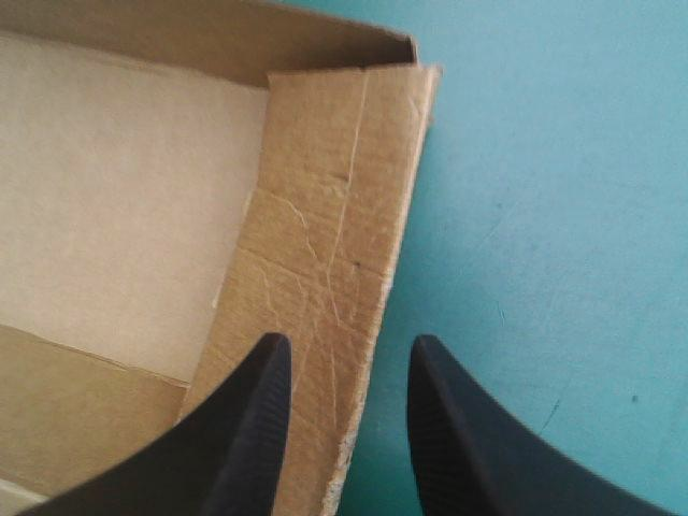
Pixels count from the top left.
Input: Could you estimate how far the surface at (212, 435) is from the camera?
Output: 7.8 cm
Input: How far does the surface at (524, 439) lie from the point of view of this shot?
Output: 7.9 cm
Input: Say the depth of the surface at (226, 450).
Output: 7.3 cm
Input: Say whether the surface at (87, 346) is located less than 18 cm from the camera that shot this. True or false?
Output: false
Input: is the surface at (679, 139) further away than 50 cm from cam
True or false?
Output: false
